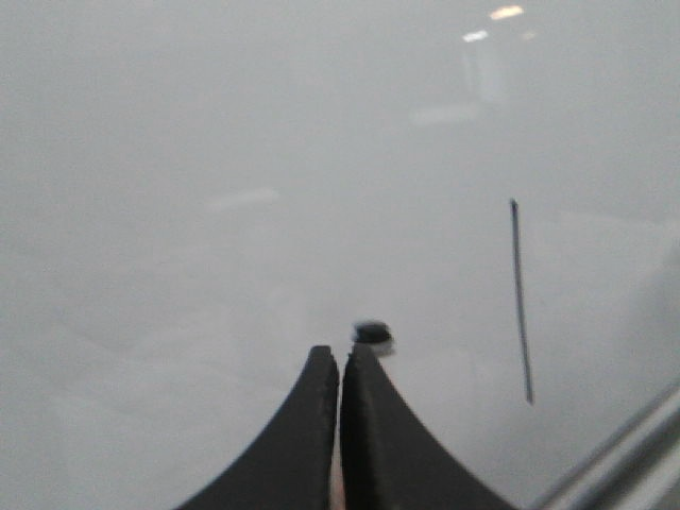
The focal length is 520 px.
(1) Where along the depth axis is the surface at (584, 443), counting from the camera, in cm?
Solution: Approx. 32.5 cm
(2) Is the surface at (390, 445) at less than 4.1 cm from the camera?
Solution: No
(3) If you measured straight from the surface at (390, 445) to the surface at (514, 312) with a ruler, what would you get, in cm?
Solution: Approx. 27.0 cm
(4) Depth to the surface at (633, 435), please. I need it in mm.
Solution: Approx. 336 mm
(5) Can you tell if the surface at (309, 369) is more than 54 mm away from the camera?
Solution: Yes
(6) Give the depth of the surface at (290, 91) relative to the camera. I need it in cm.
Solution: Approx. 25.4 cm
